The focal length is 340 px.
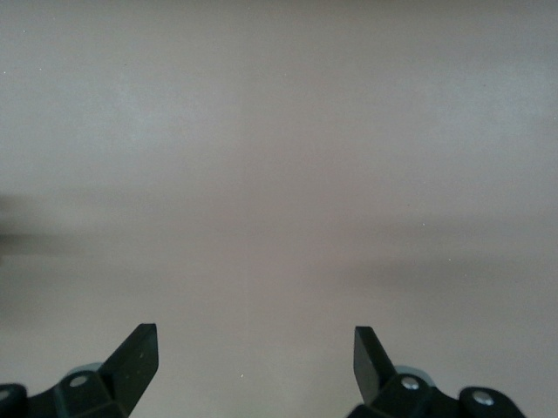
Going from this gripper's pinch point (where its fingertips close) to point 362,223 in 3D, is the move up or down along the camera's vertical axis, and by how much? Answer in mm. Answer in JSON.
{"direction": "up", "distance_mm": 38}

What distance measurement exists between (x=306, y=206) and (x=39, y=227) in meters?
0.46

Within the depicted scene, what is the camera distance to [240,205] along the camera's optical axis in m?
0.57

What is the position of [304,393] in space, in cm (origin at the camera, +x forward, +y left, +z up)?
(62.3, -4.4, -34.0)

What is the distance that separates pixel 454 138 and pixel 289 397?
543mm

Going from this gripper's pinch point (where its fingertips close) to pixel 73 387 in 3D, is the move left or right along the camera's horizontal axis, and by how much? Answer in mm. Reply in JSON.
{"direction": "left", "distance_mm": 52}

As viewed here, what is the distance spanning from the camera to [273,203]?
566 millimetres

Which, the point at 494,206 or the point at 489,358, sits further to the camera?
the point at 489,358

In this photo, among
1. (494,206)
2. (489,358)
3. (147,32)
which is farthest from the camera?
(489,358)

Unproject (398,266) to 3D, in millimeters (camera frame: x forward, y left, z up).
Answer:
(581, -203, -98)

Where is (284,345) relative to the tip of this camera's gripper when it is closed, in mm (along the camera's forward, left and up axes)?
(443, -17, -184)

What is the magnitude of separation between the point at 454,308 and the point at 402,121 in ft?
1.11

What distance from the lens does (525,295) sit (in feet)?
1.92

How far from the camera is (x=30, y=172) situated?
56.2 cm

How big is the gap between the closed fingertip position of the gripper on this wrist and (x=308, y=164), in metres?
0.42

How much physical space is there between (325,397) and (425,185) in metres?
0.43

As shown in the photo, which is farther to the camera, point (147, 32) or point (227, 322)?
point (227, 322)

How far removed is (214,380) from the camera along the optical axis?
62.1cm

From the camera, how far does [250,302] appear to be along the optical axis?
1.951ft

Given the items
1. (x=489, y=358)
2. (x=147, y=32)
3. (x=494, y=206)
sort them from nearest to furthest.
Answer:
(x=147, y=32) < (x=494, y=206) < (x=489, y=358)

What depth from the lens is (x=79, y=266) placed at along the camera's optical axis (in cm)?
58.8

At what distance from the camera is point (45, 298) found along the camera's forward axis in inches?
23.53

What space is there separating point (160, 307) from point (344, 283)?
1.077 feet

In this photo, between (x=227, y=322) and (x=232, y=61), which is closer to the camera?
(x=232, y=61)

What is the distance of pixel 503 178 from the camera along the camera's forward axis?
0.55 meters

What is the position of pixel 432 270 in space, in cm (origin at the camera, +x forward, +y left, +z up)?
(58.1, -26.2, -10.4)

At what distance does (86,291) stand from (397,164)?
58.1cm
